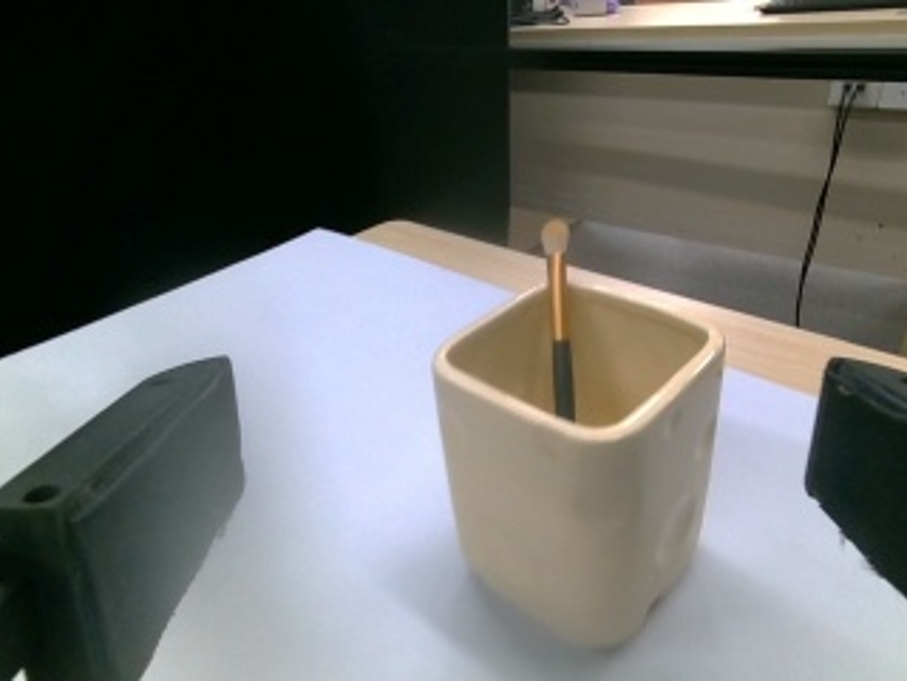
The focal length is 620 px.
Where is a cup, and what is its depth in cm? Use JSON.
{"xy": [576, 495], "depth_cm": 18.5}
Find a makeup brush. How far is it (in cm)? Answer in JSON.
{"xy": [556, 234], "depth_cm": 24.9}
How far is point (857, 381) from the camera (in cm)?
7.8
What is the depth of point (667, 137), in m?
1.44
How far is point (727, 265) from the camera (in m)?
1.84
